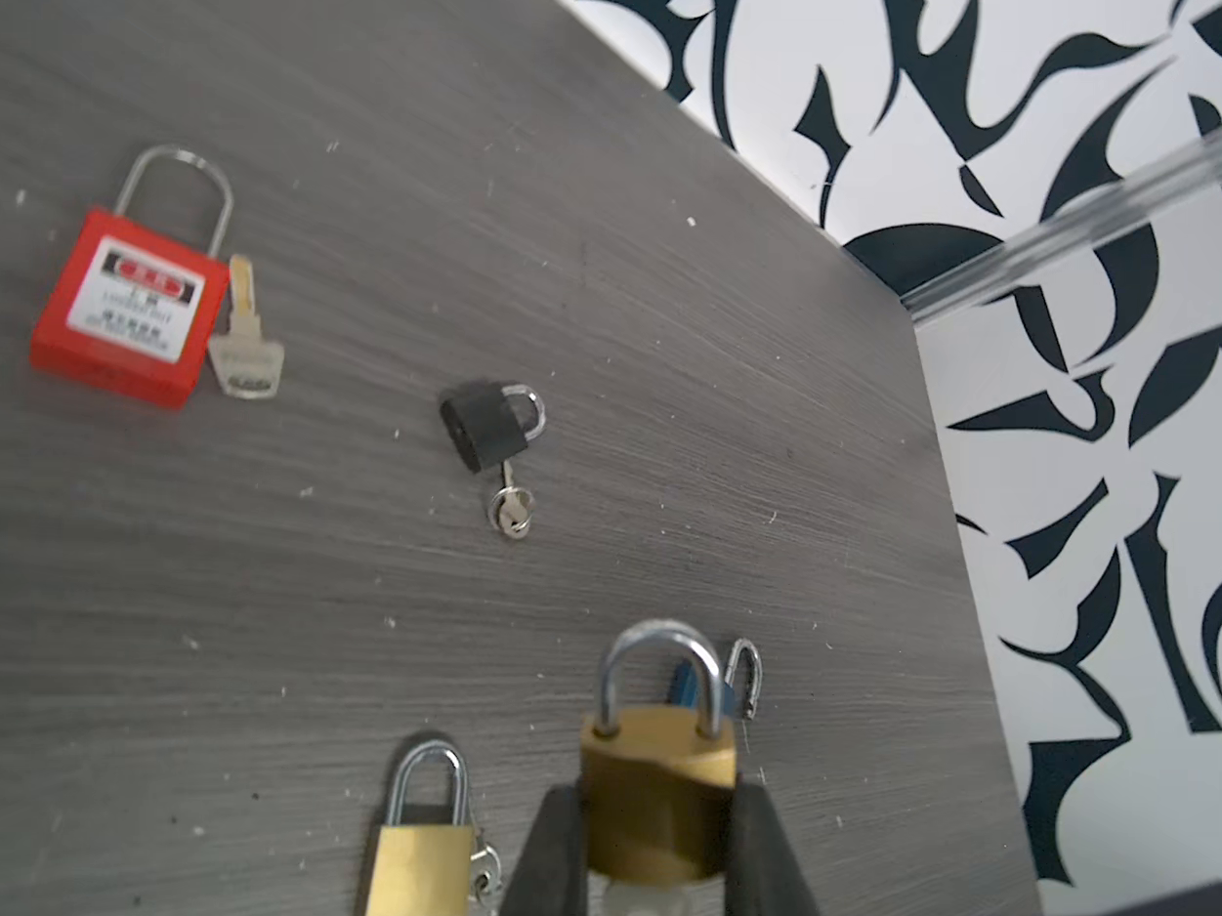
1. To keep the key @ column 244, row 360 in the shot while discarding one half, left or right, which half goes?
Right
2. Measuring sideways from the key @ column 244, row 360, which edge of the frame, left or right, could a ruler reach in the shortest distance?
Left
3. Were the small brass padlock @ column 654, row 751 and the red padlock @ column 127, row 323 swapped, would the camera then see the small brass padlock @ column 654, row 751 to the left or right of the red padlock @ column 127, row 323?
Left
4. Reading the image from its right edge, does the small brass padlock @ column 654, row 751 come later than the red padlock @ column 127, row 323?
No
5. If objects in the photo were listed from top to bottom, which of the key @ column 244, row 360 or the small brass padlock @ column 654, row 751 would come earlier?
The key
